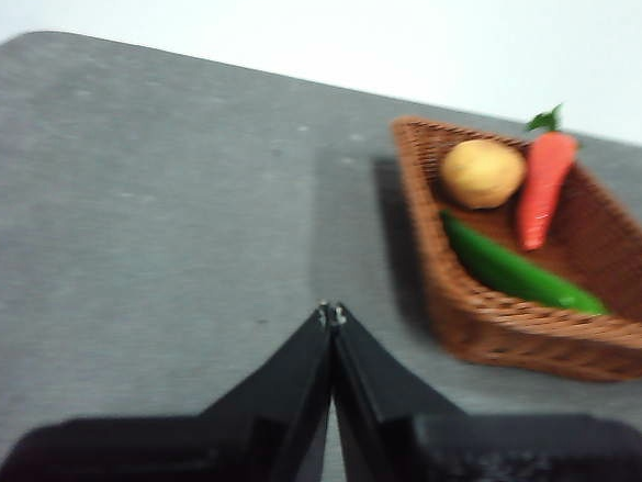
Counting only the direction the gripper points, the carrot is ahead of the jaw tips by 32.0cm.
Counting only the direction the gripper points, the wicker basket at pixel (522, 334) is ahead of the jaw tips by 12.0cm.
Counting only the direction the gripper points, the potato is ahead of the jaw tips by 30.8cm.
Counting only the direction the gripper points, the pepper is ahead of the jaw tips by 19.8cm.
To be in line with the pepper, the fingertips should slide 12.9cm right.
